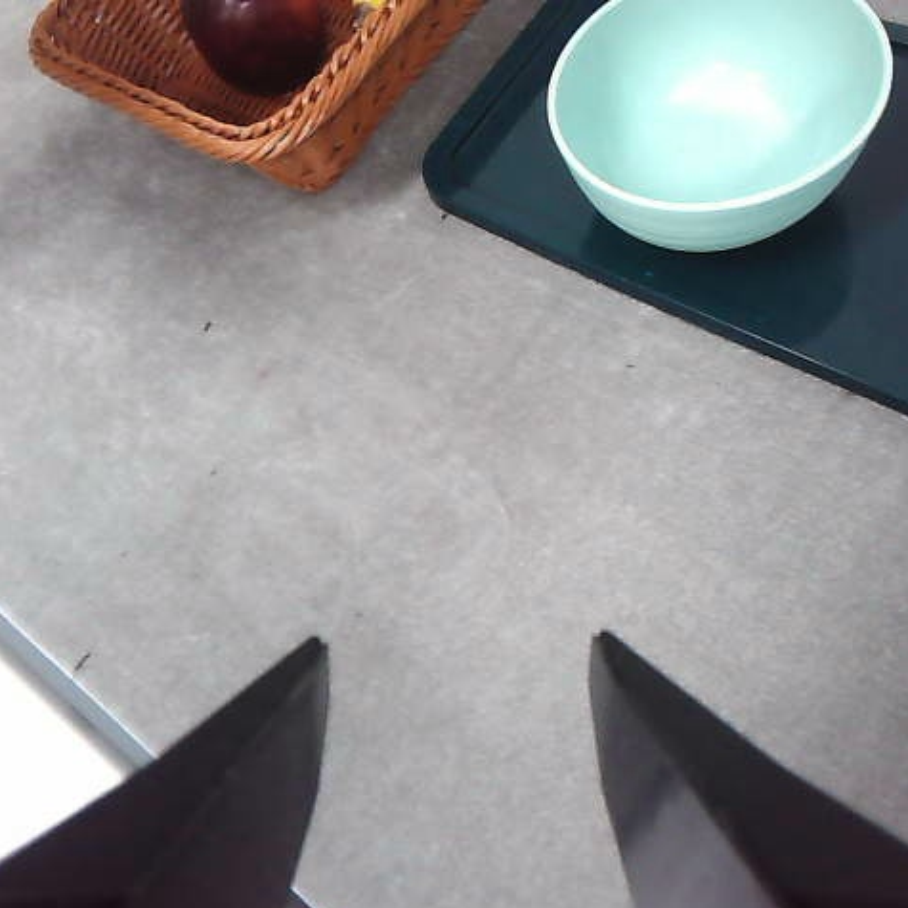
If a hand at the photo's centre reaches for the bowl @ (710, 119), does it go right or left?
right
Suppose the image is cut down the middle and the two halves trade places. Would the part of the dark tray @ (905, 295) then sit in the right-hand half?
no
